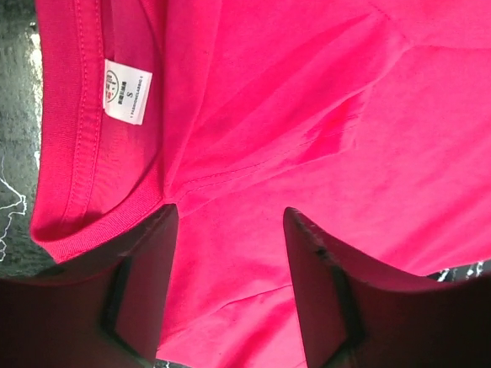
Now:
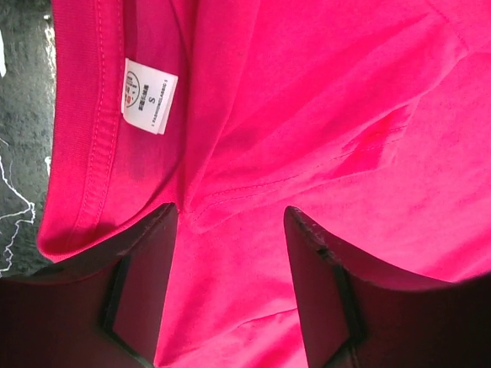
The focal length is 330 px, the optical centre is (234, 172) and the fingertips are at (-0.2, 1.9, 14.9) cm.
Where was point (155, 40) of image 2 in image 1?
[130, 42]
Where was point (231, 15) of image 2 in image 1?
[196, 18]
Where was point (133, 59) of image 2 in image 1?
[112, 59]
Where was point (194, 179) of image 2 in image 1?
[172, 167]
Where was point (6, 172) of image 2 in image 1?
out of view
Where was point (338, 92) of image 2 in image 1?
[297, 83]
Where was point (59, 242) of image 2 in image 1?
[50, 231]
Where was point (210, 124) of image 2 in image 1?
[184, 116]
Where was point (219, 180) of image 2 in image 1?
[196, 167]
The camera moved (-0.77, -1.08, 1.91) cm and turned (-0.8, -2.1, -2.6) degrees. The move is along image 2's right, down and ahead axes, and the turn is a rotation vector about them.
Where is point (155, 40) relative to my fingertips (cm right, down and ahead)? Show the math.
In image 1: (130, 42)
Lens distortion: small
With the camera's turn undone = (130, 42) rotated by (0.8, 2.1, 2.6) degrees = (149, 34)
Shift in x = 149 - 155 = -6 px, too small to triangulate
Depth ≈ 13.8 cm
Right of the camera = (x - centre x) × depth / focal length = (155 - 234) × 13.8 / 330 = -3.3 cm
Down from the camera = (y - centre y) × depth / focal length = (40 - 172) × 13.8 / 330 = -5.5 cm
From the fingertips = (right, down, depth) - fingertips = (-3.3, -5.5, 13.8) - (-0.2, 1.9, 14.9) = (-3.1, -7.4, -1.1) cm
Is that point where the fingertips would close? no
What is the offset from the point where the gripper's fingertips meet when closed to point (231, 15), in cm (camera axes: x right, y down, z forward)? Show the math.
In image 1: (196, 18)
Lens distortion: small
With the camera's turn undone = (196, 18) rotated by (0.8, 2.1, 2.6) degrees = (215, 12)
Shift in x = 215 - 231 = -16 px
Pixels from centre = 215 - 234 = -19 px
Depth = (focal length × move right - pixels from centre × move ahead) / shift = (330 × (-0.77) - (-19) × 1.91) / (-16) = (-254.1 - (-36.29)) / (-16) = -217.81 / (-16) = 13.6 cm
Right of the camera = (x - centre x) × depth / focal length = (231 - 234) × 13.6 / 330 = -0.1 cm
Down from the camera = (y - centre y) × depth / focal length = (15 - 172) × 13.6 / 330 = -6.5 cm
From the fingertips = (right, down, depth) - fingertips = (-0.1, -6.5, 13.6) - (-0.2, 1.9, 14.9) = (0.1, -8.4, -1.3) cm
Is that point where the fingertips would close? no
